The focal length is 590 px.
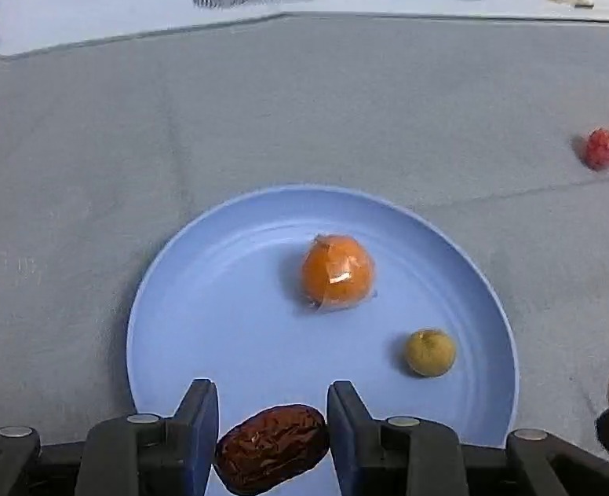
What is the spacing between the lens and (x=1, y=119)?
357 mm

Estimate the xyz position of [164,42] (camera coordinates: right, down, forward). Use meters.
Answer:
(-0.110, -0.164, 0.435)

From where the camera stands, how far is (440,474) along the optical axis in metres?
0.08

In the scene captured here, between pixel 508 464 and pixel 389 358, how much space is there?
0.21 metres

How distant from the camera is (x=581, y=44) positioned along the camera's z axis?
52.9 cm

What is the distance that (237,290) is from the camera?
1.026 feet

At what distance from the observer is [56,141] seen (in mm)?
359

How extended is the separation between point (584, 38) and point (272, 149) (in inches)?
15.08

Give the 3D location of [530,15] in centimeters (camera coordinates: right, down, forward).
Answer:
(23.6, -24.0, 54.1)

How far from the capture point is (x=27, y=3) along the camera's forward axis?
42.6 cm

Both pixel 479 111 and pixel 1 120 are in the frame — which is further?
pixel 479 111

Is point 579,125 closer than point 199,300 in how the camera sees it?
No

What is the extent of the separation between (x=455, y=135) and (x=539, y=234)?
9.9 cm

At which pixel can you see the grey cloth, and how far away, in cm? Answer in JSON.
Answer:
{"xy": [58, 137], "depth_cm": 36.1}

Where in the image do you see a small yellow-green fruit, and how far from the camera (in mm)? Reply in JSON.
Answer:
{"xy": [431, 354], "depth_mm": 294}

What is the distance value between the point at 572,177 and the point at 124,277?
1.090 ft

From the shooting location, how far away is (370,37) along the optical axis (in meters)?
0.47

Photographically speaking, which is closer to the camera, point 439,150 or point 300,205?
point 300,205

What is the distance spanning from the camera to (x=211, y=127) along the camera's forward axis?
389 millimetres

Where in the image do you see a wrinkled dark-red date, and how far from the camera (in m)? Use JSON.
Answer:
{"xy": [271, 450], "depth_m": 0.125}

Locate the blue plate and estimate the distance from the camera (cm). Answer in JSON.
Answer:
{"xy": [199, 310], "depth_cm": 30.0}
